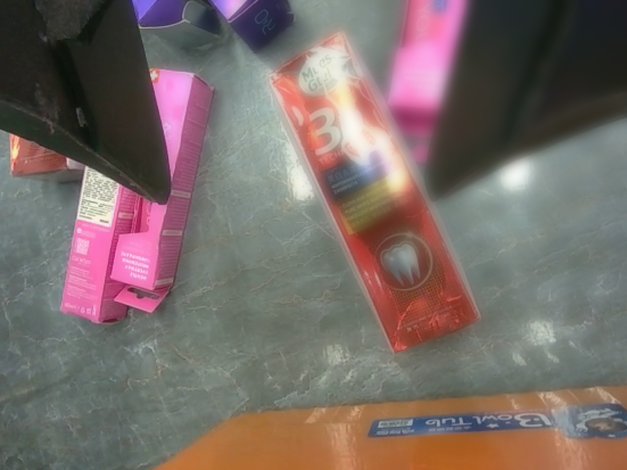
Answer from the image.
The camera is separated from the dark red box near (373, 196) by 276 millimetres.
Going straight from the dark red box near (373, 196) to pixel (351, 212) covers 16 millimetres.
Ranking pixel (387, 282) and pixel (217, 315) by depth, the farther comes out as pixel (217, 315).
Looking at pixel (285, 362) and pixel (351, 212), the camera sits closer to pixel (351, 212).
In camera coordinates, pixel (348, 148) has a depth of 280 millimetres.
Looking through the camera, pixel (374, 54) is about 313 millimetres away.
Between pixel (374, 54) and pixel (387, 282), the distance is 160 millimetres.
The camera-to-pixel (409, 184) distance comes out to 270 millimetres.
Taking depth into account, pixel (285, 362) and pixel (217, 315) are 64 millimetres apart.
